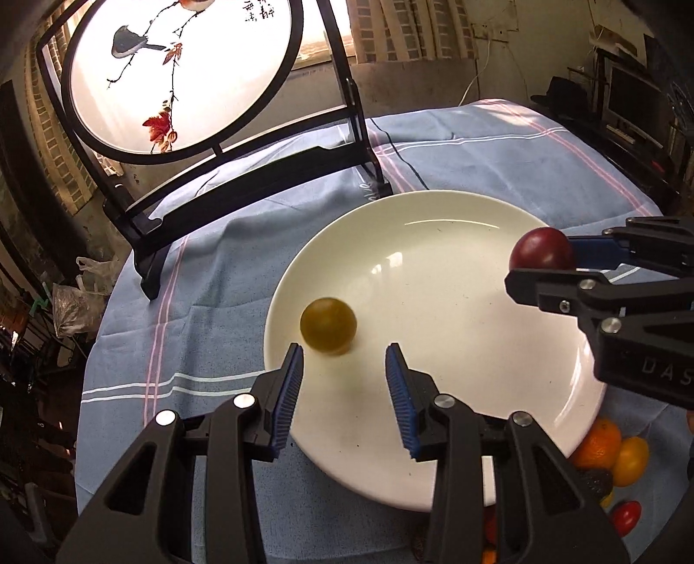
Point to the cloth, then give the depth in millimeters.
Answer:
(195,278), 289 millimeters

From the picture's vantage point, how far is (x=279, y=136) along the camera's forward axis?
27.2 centimetres

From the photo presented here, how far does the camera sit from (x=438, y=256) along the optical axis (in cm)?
22.4

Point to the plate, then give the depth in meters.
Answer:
(434,269), 0.218 meters

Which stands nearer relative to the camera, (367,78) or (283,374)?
(283,374)

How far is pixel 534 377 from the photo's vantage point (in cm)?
14.1

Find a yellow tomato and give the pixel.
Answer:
(631, 460)

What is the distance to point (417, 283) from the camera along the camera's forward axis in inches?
8.41

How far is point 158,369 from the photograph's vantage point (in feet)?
0.72

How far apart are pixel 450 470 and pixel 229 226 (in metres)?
0.36

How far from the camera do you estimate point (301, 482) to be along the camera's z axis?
5.49 inches

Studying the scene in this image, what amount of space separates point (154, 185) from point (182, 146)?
3.068 ft

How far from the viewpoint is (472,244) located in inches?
8.77

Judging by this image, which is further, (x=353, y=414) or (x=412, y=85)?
(x=412, y=85)

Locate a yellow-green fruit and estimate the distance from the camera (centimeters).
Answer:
[328, 324], 16.9 centimeters

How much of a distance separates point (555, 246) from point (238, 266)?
29.2 centimetres

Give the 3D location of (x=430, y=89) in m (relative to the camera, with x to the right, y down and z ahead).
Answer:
(0.337, -0.761, 0.788)

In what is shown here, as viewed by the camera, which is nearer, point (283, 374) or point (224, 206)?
point (283, 374)

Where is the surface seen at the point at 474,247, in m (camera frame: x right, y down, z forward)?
(0.120, -0.034, 0.220)

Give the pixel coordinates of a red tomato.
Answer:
(626, 516)

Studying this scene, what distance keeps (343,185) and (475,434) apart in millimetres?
334

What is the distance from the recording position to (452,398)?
7.8cm
